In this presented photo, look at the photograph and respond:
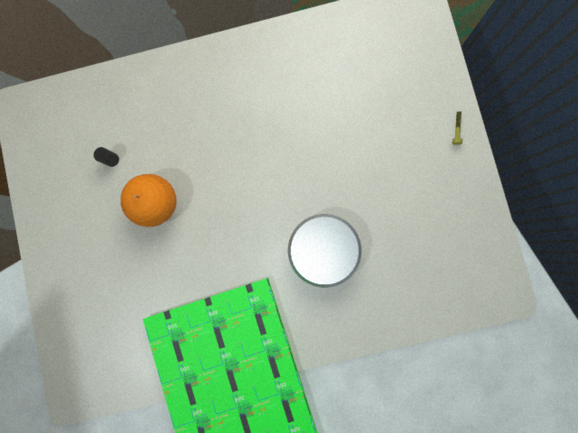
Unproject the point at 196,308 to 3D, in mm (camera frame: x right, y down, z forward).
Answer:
(-111, 111, 494)

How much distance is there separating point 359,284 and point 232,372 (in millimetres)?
184

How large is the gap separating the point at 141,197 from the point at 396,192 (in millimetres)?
302

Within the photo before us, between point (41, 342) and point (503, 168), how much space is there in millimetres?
896

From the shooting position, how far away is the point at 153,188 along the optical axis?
0.467 meters

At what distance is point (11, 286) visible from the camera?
20.63 inches

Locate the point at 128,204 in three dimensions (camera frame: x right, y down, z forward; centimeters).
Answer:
(-18.1, -1.4, 46.5)

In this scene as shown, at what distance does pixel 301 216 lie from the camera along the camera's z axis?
1.672 ft

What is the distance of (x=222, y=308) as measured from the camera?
0.492 m

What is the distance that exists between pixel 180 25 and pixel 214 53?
287 millimetres

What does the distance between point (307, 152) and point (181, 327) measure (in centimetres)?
26.2

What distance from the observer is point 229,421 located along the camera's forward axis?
18.91 inches

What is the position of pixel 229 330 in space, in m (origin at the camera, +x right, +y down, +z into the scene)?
(-0.070, 0.136, 0.489)

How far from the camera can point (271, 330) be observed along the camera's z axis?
0.487m

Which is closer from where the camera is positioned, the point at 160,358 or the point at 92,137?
the point at 160,358

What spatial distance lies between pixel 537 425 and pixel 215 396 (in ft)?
1.234

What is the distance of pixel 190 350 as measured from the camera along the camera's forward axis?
490 mm

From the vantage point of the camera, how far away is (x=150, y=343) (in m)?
0.493

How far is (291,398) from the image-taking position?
47.9 cm
